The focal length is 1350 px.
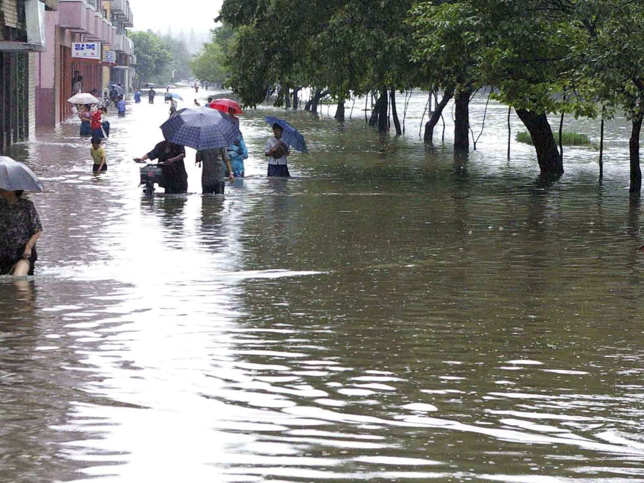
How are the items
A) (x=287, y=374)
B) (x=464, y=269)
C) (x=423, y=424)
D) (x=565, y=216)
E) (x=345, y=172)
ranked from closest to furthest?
1. (x=423, y=424)
2. (x=287, y=374)
3. (x=464, y=269)
4. (x=565, y=216)
5. (x=345, y=172)

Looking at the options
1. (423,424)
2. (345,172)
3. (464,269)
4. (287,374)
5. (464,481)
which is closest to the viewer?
(464,481)

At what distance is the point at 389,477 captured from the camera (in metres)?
6.44

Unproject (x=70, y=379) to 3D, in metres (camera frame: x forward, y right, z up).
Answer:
(8.68, -1.61, -0.88)

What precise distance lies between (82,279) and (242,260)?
2.25 meters

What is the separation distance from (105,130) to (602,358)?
115 ft

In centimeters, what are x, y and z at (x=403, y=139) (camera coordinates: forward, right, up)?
(4998, 302, 377)

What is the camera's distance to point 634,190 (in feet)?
86.3

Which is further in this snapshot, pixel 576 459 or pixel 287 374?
pixel 287 374

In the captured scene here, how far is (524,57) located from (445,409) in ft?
56.1

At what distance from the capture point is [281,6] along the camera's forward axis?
32747 mm

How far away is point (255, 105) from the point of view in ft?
116

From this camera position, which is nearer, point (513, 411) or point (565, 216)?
point (513, 411)

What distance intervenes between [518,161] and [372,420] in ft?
99.4

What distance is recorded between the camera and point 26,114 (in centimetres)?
4318

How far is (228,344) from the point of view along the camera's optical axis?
10.1 m

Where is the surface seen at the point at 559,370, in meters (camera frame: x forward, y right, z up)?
(9.33, 1.65, -0.89)

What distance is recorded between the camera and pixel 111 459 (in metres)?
6.70

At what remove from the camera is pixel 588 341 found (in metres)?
10.5

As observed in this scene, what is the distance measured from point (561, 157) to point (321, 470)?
28.0m

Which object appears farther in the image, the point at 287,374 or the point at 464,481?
the point at 287,374

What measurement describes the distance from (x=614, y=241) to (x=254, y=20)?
18.9m

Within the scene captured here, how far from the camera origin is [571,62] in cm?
2245
